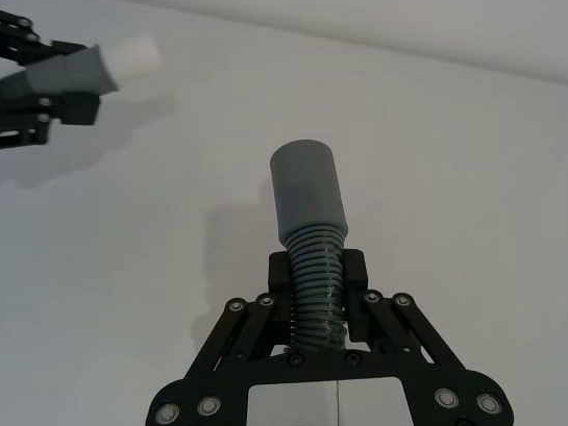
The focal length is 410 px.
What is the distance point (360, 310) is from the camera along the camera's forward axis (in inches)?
5.91

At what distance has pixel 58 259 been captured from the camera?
26.0 cm

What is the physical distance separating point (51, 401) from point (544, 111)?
0.399m

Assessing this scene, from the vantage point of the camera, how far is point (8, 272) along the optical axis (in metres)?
0.255

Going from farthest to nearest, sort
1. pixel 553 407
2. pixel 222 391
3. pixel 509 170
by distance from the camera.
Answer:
pixel 509 170 → pixel 553 407 → pixel 222 391

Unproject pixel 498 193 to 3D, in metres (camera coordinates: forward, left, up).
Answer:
(0.285, -0.154, 0.014)

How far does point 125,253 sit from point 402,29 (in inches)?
11.83

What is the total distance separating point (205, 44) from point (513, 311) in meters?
0.328

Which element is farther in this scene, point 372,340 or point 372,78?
point 372,78

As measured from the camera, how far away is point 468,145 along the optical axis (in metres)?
0.307

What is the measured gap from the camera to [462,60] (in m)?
0.369

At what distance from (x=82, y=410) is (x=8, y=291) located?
3.52 inches

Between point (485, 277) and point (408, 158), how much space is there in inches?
3.97

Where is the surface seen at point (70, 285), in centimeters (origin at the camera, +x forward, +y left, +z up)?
(25.0, 12.9, -4.4)

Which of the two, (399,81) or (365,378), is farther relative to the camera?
(399,81)

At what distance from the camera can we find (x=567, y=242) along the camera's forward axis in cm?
26.5

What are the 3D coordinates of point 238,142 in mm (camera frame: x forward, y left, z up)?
(313, 34, 54)

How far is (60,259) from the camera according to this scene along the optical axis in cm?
26.0

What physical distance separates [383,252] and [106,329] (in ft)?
0.564

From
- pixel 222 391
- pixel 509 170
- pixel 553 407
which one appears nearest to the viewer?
pixel 222 391

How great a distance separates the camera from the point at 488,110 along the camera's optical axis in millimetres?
327

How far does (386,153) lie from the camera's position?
0.996 feet

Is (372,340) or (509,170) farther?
(509,170)
